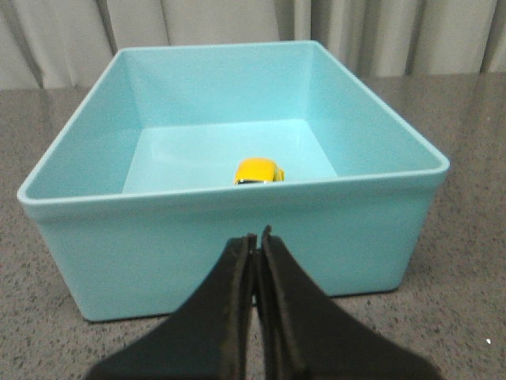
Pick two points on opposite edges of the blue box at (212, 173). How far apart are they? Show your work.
Real size ≈ 23.7 cm
Opposite edges: (18, 194), (437, 150)
Apparent size = √((437 − 18)² + (194 − 150)²) = 421 px
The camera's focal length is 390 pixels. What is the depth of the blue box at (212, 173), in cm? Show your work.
Depth = focal length × real size ÷ apparent size = 390 × 23.7 ÷ 421 = 22.0 cm
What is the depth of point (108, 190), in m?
0.340
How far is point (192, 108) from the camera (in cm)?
50.0
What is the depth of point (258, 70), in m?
0.486
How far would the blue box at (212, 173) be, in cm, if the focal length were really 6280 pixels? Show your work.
Depth = focal length × real size ÷ apparent size = 6280 × 23.7 ÷ 421 = 353.5 cm
